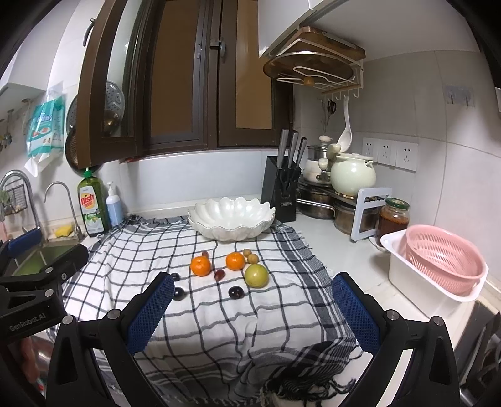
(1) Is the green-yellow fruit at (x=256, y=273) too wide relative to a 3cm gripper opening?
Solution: yes
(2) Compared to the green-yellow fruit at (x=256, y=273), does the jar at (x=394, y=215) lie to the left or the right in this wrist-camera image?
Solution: right
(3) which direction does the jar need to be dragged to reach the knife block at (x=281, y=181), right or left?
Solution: left
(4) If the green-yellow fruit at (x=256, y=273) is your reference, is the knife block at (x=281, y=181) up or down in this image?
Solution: up
